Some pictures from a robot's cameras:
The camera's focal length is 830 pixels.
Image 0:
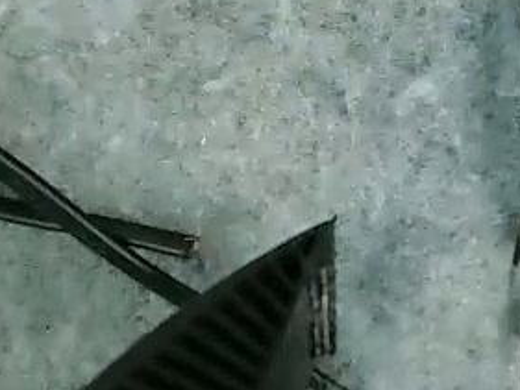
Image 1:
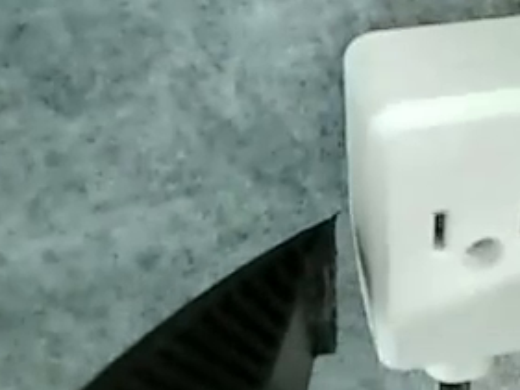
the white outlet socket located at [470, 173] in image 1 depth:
10.0 centimetres.
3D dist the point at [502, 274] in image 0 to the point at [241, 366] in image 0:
7.7 centimetres.
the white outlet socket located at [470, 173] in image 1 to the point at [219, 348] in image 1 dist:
3.7 centimetres.
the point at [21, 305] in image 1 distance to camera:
13.5 centimetres.
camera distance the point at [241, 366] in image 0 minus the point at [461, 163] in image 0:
-5.2 centimetres.
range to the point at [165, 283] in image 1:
13.4 centimetres.
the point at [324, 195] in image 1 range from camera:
12.5 centimetres.
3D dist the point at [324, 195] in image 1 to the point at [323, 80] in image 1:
2.0 centimetres.
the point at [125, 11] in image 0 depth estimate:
15.6 centimetres.
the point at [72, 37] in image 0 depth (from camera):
16.1 centimetres.
